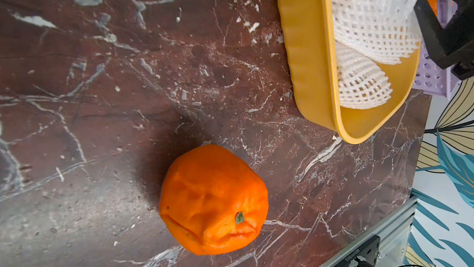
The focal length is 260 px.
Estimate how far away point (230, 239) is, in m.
0.173
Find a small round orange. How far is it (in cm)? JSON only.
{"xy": [214, 193], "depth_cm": 16.7}
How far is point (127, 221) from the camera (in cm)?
19.2
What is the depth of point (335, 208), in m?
0.399
